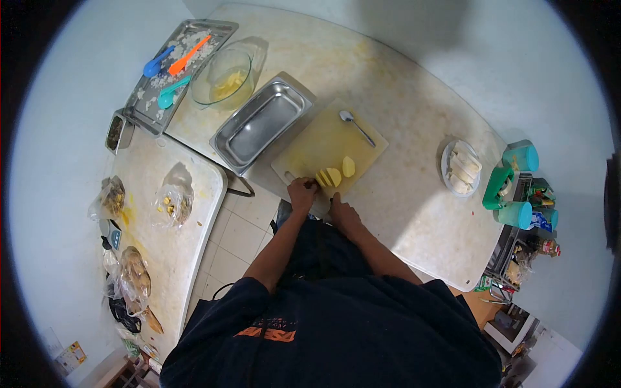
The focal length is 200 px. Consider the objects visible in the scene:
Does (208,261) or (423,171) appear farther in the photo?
(208,261)

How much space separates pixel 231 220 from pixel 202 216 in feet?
2.65

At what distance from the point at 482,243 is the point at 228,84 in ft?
4.10

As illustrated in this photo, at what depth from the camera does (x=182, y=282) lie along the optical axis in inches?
26.80

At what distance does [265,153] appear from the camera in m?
0.65

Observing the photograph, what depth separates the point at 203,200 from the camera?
0.65 metres

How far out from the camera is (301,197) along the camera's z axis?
1.773 ft

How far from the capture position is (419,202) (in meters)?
0.65

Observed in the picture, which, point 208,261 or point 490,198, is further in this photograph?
point 208,261

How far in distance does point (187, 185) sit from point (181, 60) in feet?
1.97

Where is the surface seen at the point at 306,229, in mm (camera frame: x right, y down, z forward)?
(-25, 77, 558)

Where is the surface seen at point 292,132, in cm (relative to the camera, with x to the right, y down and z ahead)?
(-7.4, -23.5, 63.8)

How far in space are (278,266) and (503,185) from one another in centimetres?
90.2

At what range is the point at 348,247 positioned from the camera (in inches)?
18.80

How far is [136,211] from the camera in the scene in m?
0.66

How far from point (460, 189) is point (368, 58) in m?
0.63

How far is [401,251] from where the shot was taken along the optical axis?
0.66 metres

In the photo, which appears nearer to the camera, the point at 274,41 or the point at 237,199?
the point at 274,41

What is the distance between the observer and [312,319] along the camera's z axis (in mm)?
313

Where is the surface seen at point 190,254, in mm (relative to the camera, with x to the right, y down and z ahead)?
(-496, 209, 666)

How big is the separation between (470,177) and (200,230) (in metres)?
1.07
